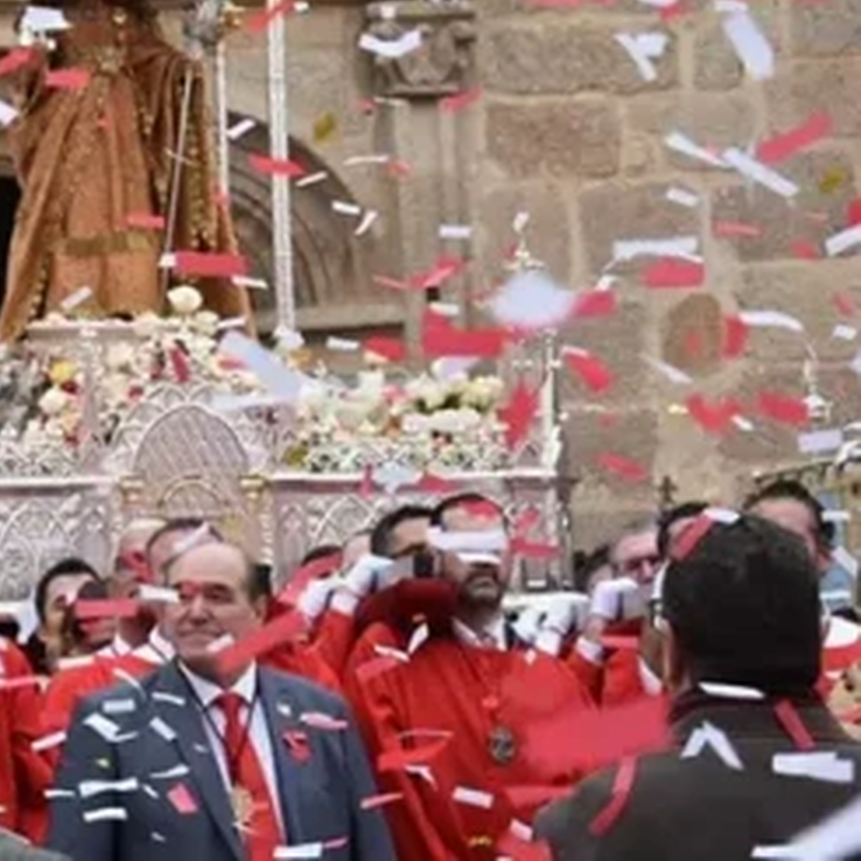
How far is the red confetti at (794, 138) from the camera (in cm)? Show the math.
Opposite edges: (757, 157), (831, 119)
Real size ≈ 33.6 cm
Size in the image = sqrt((831 - 757)^2 + (157 - 119)^2) = 83 px
Focal length ≈ 4140 px
Depth = focal length * real size / size in the image = 4140 * 33.6 / 83 = 1676.0 cm
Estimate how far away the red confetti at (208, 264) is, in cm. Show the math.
Opposite edges: (172, 264), (244, 265)
Real size ≈ 23.6 cm
Size in the image = sqrt((244 - 172)^2 + (265 - 264)^2) = 72 px
Depth = focal length * real size / size in the image = 4140 * 23.6 / 72 = 1357.0 cm
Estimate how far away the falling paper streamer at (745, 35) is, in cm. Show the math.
Opposite edges: (725, 0), (770, 78)
Real size ≈ 36.5 cm
Size in the image = sqrt((770 - 725)^2 + (78 - 0)^2) = 90 px
Depth = focal length * real size / size in the image = 4140 * 36.5 / 90 = 1679.0 cm
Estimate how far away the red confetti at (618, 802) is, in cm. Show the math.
Opposite edges: (636, 759), (597, 837)
Real size ≈ 10.2 cm
Size in the image = sqrt((636 - 597)^2 + (837 - 759)^2) = 87 px
Depth = focal length * real size / size in the image = 4140 * 10.2 / 87 = 485.4 cm
